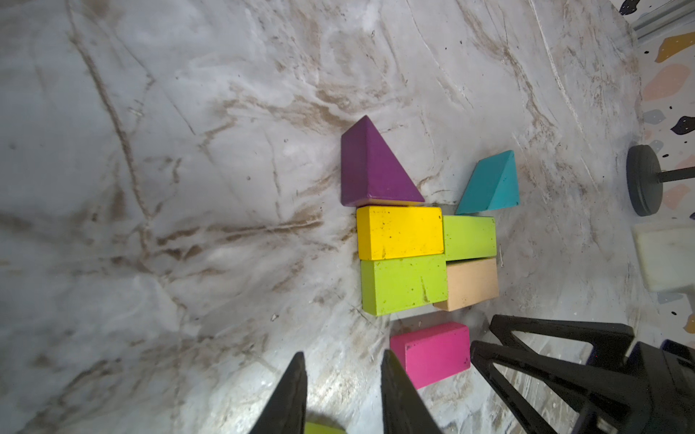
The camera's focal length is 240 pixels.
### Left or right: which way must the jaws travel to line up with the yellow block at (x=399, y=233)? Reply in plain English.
Right, judging by the image.

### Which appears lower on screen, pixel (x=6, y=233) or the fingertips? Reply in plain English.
The fingertips are lower in the image.

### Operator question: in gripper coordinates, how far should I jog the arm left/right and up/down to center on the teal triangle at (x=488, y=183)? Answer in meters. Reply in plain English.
In the tool frame, pointing the fingers straight at the teal triangle at (x=488, y=183) calls for a shift of 0.11 meters right and 0.03 meters up.

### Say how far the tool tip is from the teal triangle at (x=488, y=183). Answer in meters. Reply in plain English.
0.16 meters, roughly.

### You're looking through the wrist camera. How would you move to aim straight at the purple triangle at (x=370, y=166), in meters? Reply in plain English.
The offset is 0.01 meters right and 0.06 meters up.

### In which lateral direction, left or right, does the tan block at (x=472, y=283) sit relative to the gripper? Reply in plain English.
Right.

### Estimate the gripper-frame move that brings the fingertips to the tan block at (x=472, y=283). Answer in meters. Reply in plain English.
The hand-frame displacement from the fingertips to the tan block at (x=472, y=283) is 0.09 meters right, 0.03 meters down and 0.08 meters forward.

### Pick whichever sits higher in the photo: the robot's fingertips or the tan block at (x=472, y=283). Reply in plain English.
The tan block at (x=472, y=283) is higher in the photo.

